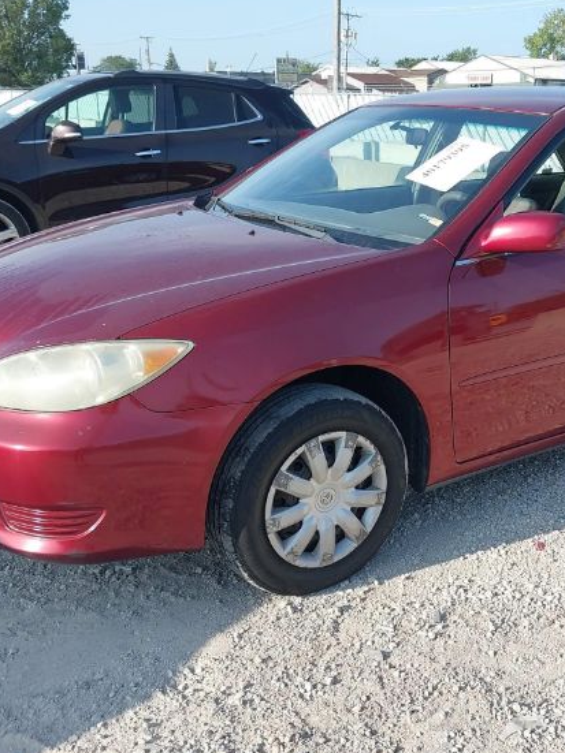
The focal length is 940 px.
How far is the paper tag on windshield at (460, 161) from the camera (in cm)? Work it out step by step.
Edge pixels: (405, 178), (503, 150)
True size ≈ 40.7 cm
Size in pixels = √((503 - 405)² + (178 - 150)²) = 102 px
Depth = focal length · true size / size in pixels = 940 · 40.7 / 102 = 375.1 cm
